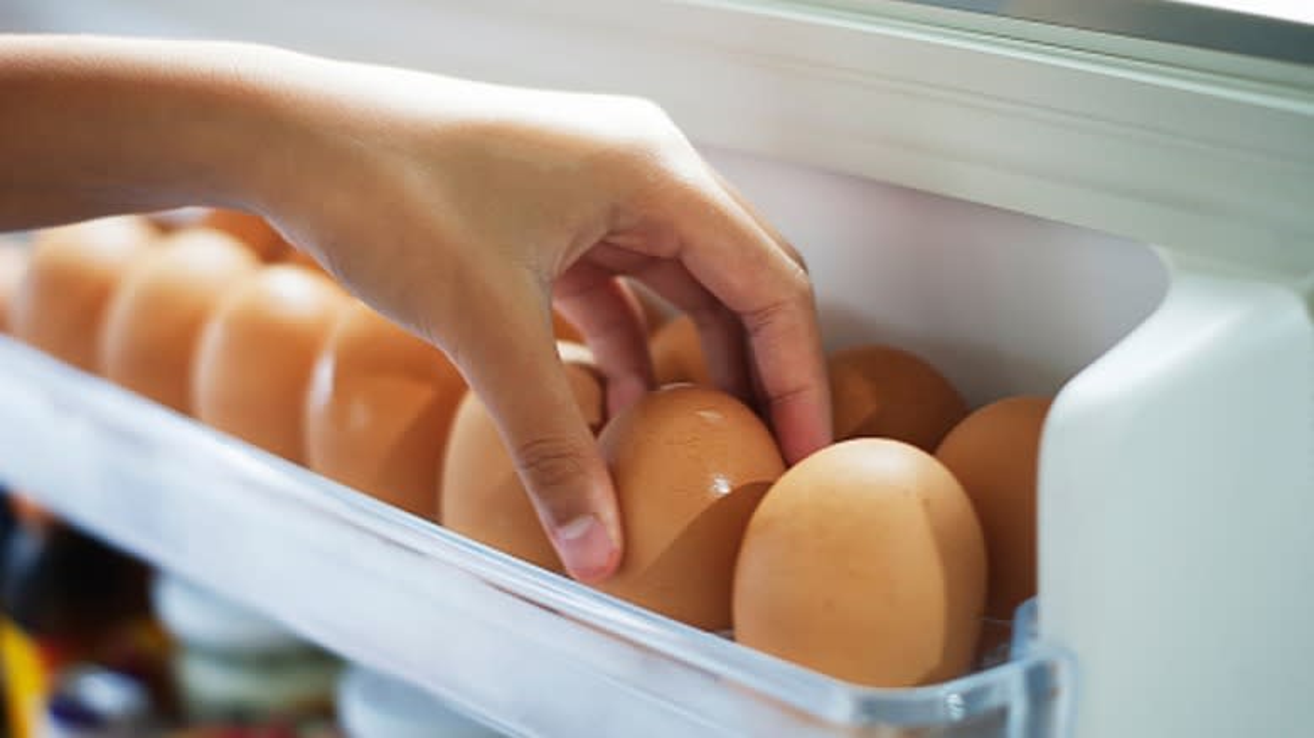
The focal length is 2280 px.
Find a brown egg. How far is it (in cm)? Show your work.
Location: (865, 566)
Edge pixels: (743, 541), (984, 593)
Size in pixels = √((984 - 743)² + (593 - 541)²) = 247 px
True size ≈ 4.6 cm
Depth = focal length × true size / size in pixels = 2280 × 4.6 / 247 = 42.5 cm
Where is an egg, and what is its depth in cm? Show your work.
Location: (1003, 492)
Edge pixels: (999, 401), (1003, 637)
Size in pixels = √((1003 - 999)² + (637 - 401)²) = 236 px
True size ≈ 4.7 cm
Depth = focal length × true size / size in pixels = 2280 × 4.7 / 236 = 45.4 cm
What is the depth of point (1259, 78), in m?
0.423
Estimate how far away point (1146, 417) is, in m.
0.402
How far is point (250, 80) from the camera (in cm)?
47.0
